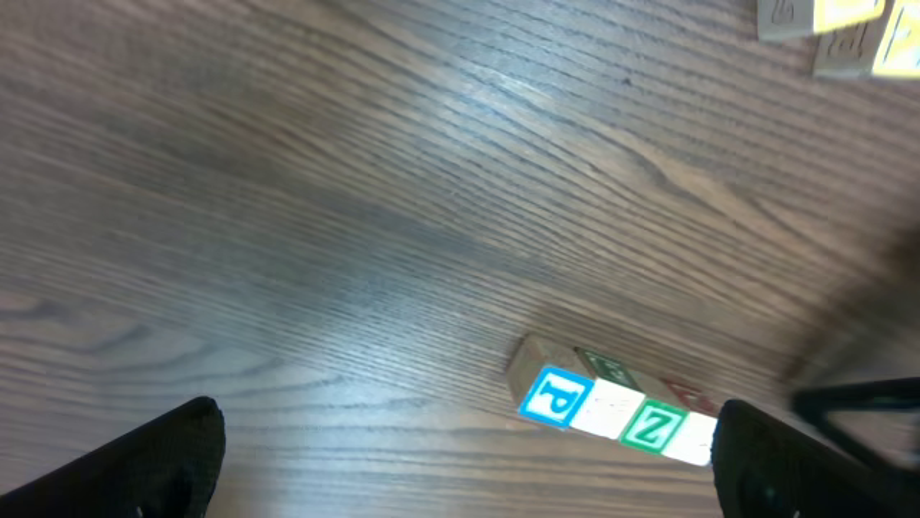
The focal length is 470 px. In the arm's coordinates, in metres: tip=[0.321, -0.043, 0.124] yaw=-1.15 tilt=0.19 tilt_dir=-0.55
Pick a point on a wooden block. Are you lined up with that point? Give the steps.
Wooden block: at (870, 49)
Where the gripper would land: (415, 236)
Gap right in the image ≈ 0.186 m
Gap up in the image ≈ 0.083 m
Image right, in the arm's axes = (cos(yaw), sin(yaw)) = (cos(-1.15), sin(-1.15)) = (0.408, -0.913)
Image up, in the arm's axes = (-sin(yaw), cos(yaw)) = (0.913, 0.408)
Move = gap right * image right + gap up * image up = 0.186 * (0.408, -0.913) + 0.083 * (0.913, 0.408) = (0.152, -0.136) m
Target = tip + move = (0.321, -0.043) + (0.152, -0.136) = (0.473, -0.179) m
Distance to move = sqrt(0.152^2 + (-0.136)^2) = 0.204 m
Lined up (within 0.02 m)? 0.204 >= 0.02, so no
